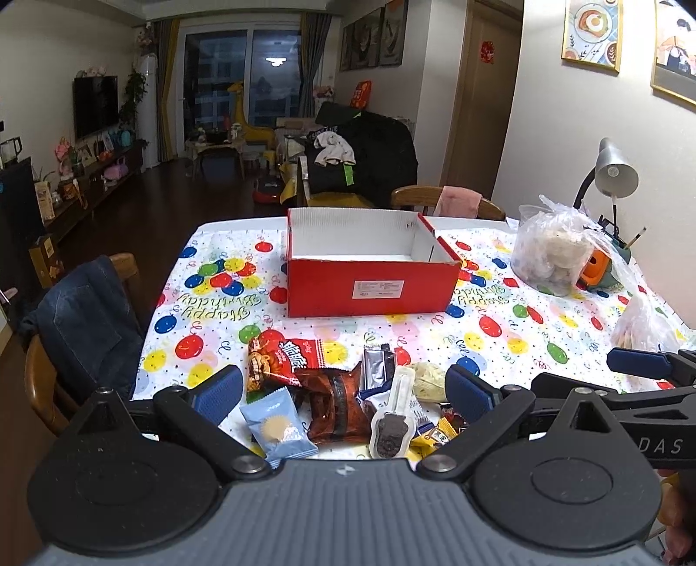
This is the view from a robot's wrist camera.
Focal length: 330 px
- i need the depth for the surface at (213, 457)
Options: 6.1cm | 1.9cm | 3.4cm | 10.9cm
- 6.1cm
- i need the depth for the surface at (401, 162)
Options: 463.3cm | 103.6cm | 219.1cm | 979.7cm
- 219.1cm
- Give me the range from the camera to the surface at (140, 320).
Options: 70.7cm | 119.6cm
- 70.7cm
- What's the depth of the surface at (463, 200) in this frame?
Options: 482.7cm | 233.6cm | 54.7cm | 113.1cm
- 113.1cm
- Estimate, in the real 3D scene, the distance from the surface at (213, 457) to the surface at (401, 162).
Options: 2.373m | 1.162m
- 2.373m
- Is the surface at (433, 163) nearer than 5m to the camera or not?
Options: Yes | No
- Yes
